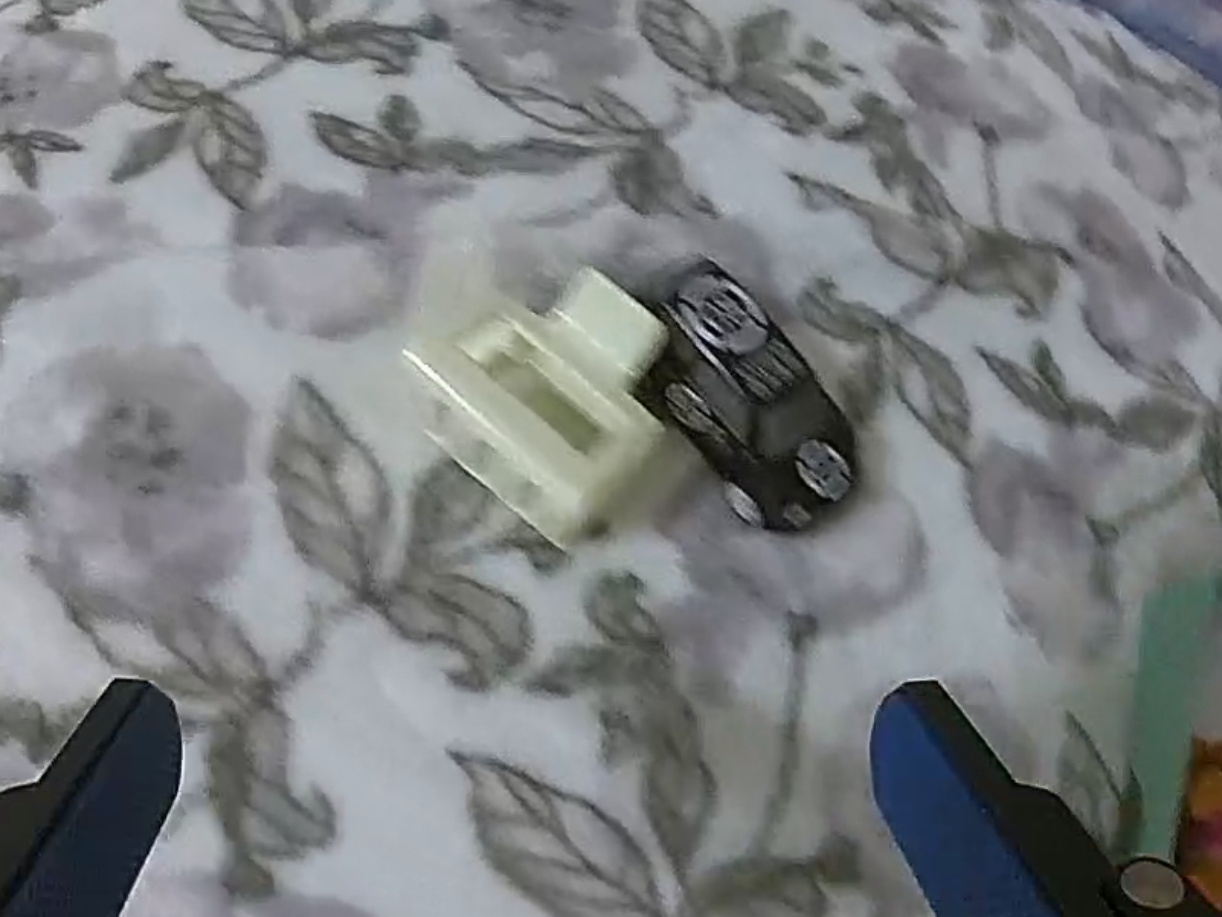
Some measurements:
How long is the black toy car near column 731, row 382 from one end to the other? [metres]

About 0.066 metres.

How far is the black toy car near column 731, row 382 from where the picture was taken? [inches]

About 8.2 inches.

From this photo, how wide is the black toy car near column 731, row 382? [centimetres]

About 3.3 centimetres.

